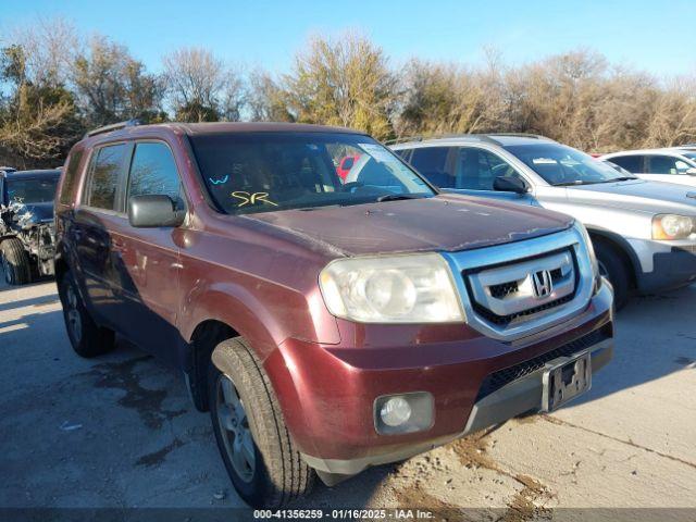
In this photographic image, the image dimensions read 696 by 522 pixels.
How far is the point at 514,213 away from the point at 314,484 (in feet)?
5.56

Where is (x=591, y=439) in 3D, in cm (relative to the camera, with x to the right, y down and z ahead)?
(137, 101, 314)

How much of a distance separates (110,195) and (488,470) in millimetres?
3109

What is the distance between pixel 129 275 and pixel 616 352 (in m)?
3.67

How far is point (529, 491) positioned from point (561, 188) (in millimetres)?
3660

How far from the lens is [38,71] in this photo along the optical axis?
28109 millimetres

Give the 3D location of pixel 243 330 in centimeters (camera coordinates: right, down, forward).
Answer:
(-46, 30, 243)

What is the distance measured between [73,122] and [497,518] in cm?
3039

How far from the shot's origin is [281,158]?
348 cm

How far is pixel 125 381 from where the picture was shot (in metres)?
4.38

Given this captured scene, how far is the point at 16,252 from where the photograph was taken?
339 inches

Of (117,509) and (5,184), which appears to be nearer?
(117,509)

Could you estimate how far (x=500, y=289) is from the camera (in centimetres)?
234

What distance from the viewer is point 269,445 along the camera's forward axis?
7.80 feet

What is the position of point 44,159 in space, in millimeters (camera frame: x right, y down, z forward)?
(-14425, -4826, 26359)

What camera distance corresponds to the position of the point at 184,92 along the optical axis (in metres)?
35.7

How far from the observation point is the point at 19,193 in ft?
31.4

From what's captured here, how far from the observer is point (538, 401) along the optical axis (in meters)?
2.39

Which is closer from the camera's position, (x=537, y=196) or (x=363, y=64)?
(x=537, y=196)

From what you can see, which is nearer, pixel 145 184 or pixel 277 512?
pixel 277 512

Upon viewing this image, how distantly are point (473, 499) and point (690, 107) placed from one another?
3728 cm

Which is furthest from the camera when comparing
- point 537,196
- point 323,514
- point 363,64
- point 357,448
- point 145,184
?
point 363,64

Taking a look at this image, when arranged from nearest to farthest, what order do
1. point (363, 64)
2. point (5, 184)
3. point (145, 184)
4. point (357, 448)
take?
point (357, 448), point (145, 184), point (5, 184), point (363, 64)
